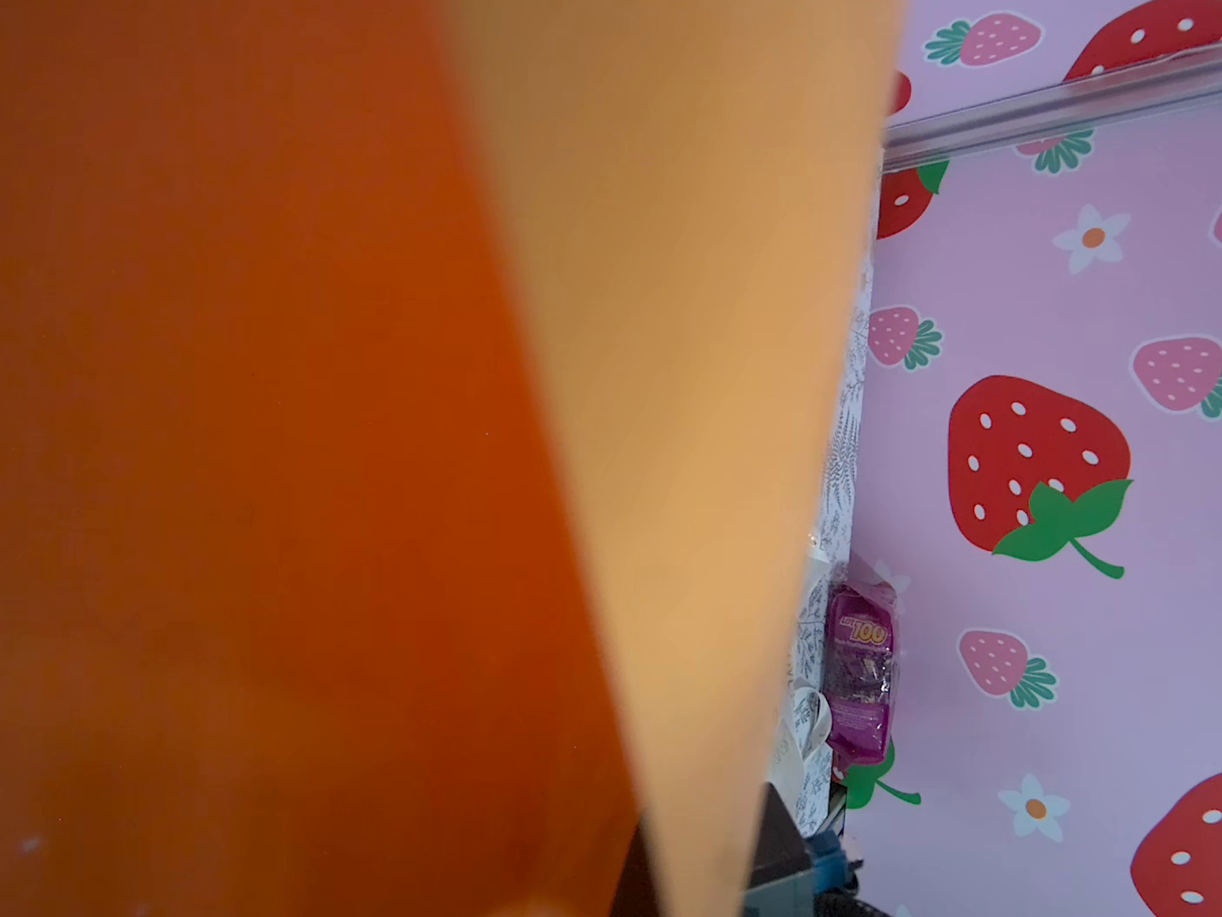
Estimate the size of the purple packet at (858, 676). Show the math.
Real size ≈ 17.1 cm
Edges: (854, 764), (863, 585)
Size in pixels = √((863 - 854)² + (764 - 585)²) = 179 px
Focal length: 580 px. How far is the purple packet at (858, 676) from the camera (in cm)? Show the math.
Depth = focal length × real size / size in pixels = 580 × 17.1 / 179 = 55.4 cm
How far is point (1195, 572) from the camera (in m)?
0.53
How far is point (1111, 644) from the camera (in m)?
0.57
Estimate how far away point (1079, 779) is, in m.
0.58
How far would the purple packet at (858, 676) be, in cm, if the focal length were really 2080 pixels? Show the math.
Depth = focal length × real size / size in pixels = 2080 × 17.1 / 179 = 198.7 cm
